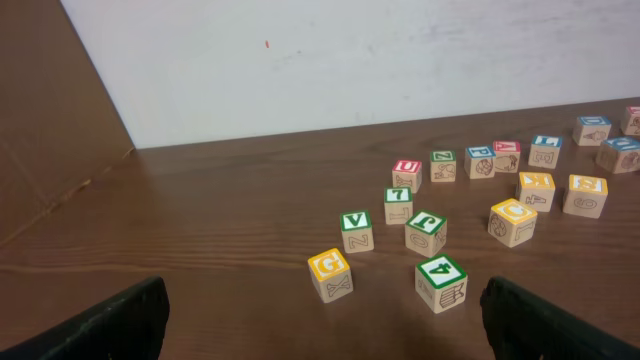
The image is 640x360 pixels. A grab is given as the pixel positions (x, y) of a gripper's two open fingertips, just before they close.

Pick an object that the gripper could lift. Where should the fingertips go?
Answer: [[305, 293], [357, 270]]

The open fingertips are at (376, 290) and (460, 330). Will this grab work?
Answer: No

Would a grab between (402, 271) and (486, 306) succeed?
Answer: Yes

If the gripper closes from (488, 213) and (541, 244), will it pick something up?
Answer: Yes

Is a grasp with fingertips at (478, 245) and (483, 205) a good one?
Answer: No

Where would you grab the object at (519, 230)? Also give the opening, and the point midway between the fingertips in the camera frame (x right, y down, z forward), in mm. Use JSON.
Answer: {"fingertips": [[485, 244], [546, 223]], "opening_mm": 69, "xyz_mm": [188, 52, 312]}

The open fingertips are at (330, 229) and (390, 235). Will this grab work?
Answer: Yes

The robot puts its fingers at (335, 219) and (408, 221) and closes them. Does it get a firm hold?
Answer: No

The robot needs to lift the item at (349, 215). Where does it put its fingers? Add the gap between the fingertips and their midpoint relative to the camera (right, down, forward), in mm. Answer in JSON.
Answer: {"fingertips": [[333, 241], [382, 233]], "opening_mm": 52, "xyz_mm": [38, 60, 346]}

